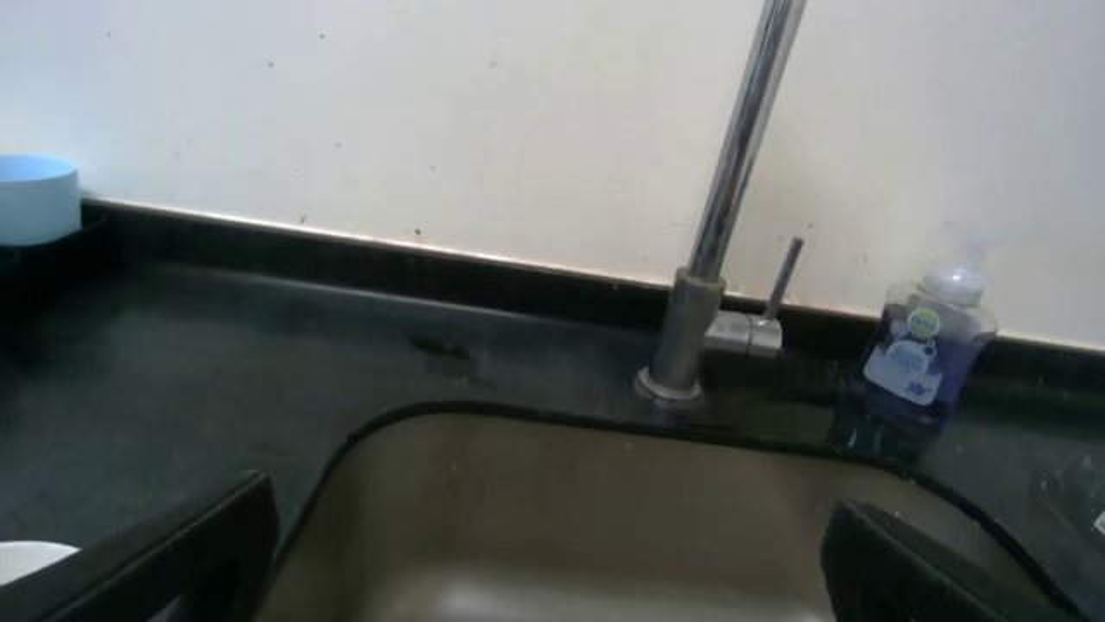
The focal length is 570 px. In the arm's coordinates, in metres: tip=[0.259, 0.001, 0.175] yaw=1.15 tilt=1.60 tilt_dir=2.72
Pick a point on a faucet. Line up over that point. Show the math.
Faucet: pixel (703, 327)
Where the gripper would land: below the image
Gap right in the image ≈ 0.118 m
Gap up in the image ≈ 0.288 m
Image right, in the arm's axes = (cos(yaw), sin(yaw)) = (cos(1.15), sin(1.15)) = (0.408, 0.913)
Image up, in the arm's axes = (-sin(yaw), cos(yaw)) = (-0.913, 0.408)
Move = gap right × image right + gap up × image up = 0.118 × (0.408, 0.913) + 0.288 × (-0.913, 0.408) = (-0.215, 0.225) m
New position = tip + move = (0.259, 0.001) + (-0.215, 0.225) = (0.044, 0.226) m
Distance to move = √((-0.215)² + 0.225²) = 0.311 m
Lined up to begin with (within 0.02 m)? 0.311 ≥ 0.02, so no
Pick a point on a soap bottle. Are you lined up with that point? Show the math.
Soap bottle: pixel (934, 334)
Where the gripper would land: below the image
Gap right in the image ≈ 0.302 m
Gap up in the image ≈ 0.309 m
Image right, in the arm's axes = (cos(yaw), sin(yaw)) = (cos(1.15), sin(1.15)) = (0.408, 0.913)
Image up, in the arm's axes = (-sin(yaw), cos(yaw)) = (-0.913, 0.408)
Move = gap right × image right + gap up × image up = 0.302 × (0.408, 0.913) + 0.309 × (-0.913, 0.408) = (-0.159, 0.402) m
New position = tip + move = (0.259, 0.001) + (-0.159, 0.402) = (0.100, 0.403) m
Distance to move = √((-0.159)² + 0.402²) = 0.432 m
Lined up (within 0.02 m)? 0.432 ≥ 0.02, so no
